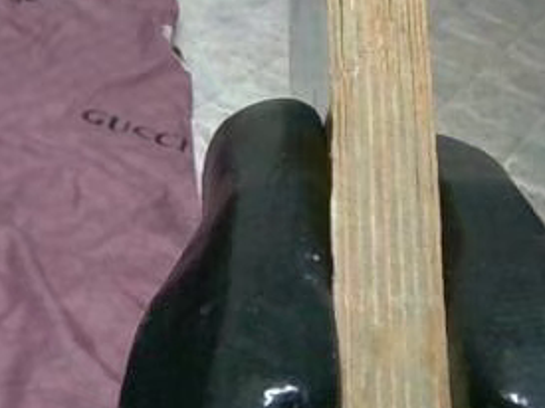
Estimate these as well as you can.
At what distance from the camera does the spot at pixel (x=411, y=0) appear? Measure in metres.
0.080 m
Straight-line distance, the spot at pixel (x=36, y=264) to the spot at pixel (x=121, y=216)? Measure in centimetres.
8.3 cm
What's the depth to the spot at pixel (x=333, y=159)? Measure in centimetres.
7.4 cm
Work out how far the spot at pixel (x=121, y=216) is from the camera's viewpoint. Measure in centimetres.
63.9 cm
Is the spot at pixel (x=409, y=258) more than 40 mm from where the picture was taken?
yes
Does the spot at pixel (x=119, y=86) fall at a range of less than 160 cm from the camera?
yes
